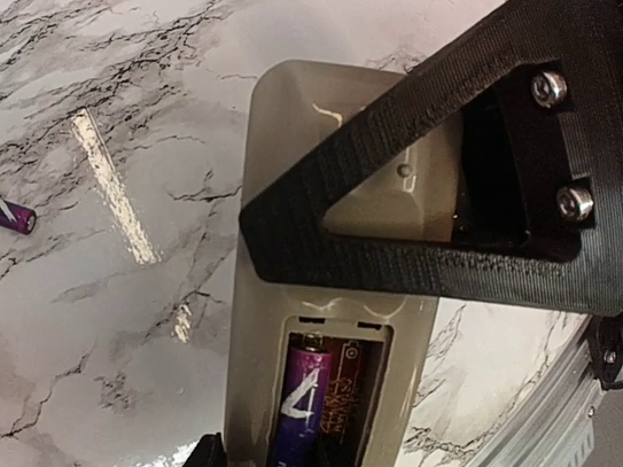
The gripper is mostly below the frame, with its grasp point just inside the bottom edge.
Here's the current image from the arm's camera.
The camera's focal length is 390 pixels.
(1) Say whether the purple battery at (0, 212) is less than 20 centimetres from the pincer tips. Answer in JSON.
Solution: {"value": true}
